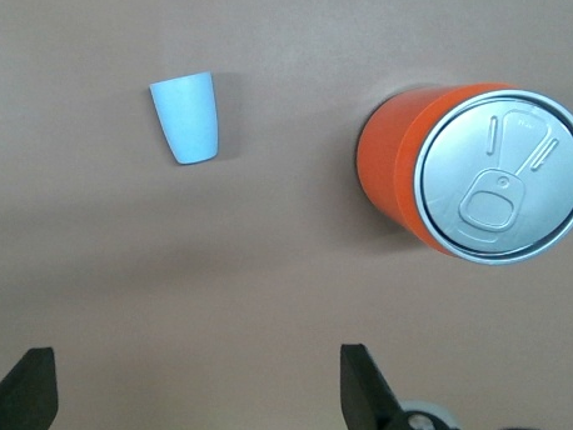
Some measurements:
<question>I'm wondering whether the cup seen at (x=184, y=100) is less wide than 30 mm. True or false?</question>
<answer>false</answer>
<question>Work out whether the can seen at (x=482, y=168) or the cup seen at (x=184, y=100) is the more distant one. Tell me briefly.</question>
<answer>The cup is further.</answer>
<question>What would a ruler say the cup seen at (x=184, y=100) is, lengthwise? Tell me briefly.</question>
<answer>Around 109 mm, longest side.</answer>
